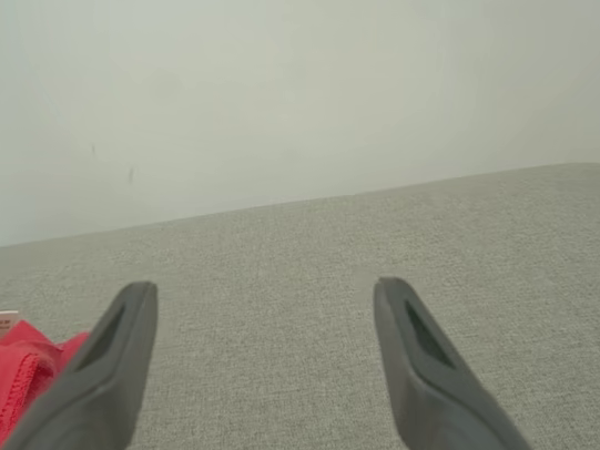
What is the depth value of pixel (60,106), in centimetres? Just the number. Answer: 57.5
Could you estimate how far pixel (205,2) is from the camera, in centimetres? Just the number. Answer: 55.1
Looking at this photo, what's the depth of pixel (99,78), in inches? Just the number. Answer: 22.4
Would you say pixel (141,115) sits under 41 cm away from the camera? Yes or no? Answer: No
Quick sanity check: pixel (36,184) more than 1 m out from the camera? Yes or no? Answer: No
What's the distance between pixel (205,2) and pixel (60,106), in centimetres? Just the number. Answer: 18.5
